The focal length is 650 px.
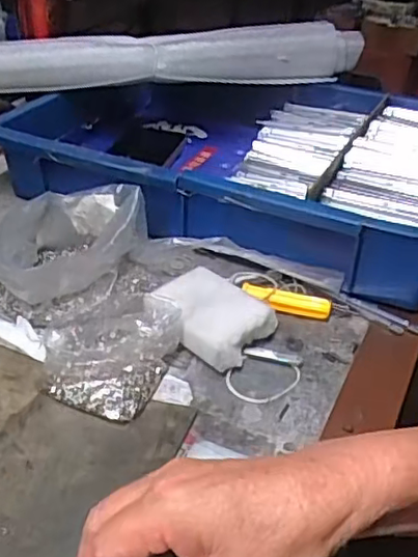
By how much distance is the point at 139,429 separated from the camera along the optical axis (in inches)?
15.80

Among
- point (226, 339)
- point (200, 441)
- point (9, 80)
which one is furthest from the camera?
point (9, 80)

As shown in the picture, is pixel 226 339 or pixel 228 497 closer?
pixel 228 497

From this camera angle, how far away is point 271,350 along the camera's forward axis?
466 mm

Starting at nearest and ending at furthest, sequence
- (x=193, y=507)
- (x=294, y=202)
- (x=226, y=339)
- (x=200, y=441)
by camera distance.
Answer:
(x=193, y=507), (x=200, y=441), (x=226, y=339), (x=294, y=202)

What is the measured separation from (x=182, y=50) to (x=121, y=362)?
0.366m

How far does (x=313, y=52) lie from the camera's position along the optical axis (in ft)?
2.184

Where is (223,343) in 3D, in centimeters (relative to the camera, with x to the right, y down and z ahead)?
(1.0, 4.4, 43.5)

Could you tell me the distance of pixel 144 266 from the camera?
0.522 meters

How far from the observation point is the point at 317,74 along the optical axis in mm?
679

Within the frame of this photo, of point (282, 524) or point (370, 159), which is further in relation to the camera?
point (370, 159)

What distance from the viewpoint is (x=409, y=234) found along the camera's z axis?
461mm

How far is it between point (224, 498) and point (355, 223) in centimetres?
26.4

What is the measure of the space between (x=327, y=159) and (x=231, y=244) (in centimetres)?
19.1

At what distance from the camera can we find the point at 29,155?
0.574m

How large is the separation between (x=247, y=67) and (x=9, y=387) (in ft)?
1.365

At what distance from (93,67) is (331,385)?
0.405 meters

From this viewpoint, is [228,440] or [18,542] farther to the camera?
[228,440]

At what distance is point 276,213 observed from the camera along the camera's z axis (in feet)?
1.614

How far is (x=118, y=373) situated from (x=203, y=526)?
0.184 meters

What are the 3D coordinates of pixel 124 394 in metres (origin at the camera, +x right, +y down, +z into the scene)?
(-0.054, 0.074, 0.412)

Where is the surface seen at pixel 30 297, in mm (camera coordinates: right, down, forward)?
(-130, 14, 466)

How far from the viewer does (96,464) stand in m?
0.379
